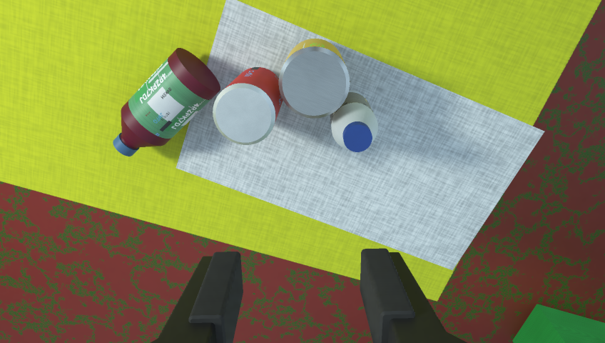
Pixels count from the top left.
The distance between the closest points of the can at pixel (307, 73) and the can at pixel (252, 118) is 0.9cm.
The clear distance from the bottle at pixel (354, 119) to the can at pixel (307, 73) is 0.7cm.
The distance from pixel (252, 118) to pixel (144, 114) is 14.8cm.
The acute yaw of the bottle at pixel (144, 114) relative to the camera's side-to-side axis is 42°.
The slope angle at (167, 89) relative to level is 12°.
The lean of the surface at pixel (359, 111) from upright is 28°.
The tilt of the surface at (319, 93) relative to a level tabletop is 0°.
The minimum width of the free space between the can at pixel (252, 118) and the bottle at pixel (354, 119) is 6.2cm.
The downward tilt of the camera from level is 67°.
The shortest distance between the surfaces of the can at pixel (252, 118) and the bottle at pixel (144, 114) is 1.2cm.
